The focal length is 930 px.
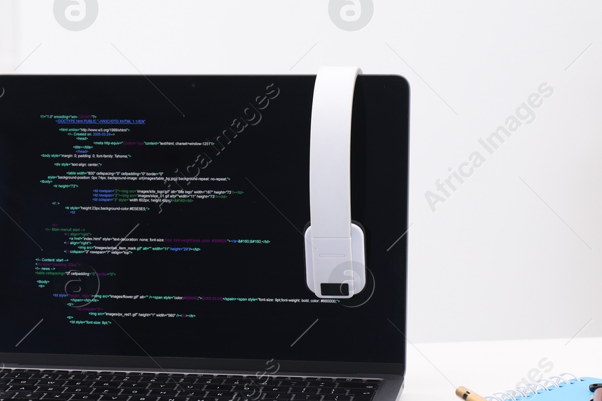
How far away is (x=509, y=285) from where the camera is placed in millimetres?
3027

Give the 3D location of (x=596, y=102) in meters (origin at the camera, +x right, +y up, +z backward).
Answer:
(0.92, 0.31, -3.01)

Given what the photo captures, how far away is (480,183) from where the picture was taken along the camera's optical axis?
9.74ft

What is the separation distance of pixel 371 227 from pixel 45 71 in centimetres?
200

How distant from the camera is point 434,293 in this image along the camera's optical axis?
2.98m

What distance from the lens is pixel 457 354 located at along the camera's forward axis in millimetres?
1101

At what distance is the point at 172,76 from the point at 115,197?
0.15m

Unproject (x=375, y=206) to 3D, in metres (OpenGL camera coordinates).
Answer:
(0.08, -0.01, -0.98)

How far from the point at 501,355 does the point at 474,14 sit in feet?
6.51

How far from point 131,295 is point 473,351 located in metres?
0.40

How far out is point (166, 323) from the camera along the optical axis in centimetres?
99

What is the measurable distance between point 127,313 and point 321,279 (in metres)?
0.24

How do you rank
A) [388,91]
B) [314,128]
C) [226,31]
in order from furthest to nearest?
[226,31], [388,91], [314,128]

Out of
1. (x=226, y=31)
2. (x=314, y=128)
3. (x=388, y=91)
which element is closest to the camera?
(x=314, y=128)

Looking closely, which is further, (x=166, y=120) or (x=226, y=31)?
(x=226, y=31)

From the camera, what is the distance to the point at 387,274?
97cm

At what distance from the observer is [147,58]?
279 centimetres

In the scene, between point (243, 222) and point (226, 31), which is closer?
point (243, 222)

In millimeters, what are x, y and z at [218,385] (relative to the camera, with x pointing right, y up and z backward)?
(-81, -180, -920)

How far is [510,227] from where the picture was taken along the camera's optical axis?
2999 mm

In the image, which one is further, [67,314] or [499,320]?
[499,320]

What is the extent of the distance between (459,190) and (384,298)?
6.66 feet

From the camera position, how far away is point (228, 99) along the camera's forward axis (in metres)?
1.00
